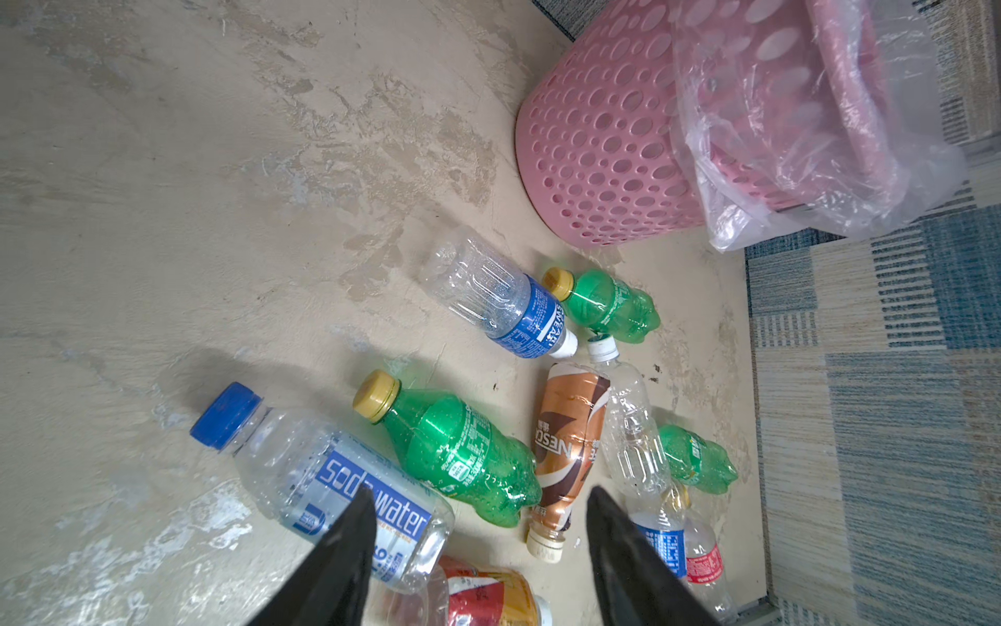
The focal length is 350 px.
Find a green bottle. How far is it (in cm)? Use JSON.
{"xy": [453, 450], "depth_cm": 23.3}
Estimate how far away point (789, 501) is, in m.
0.650
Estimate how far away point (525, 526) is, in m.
0.331
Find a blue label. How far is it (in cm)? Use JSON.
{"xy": [533, 337], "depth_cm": 29.6}
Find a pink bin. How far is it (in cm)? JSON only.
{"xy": [606, 185], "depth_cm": 32.3}
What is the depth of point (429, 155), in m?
0.328
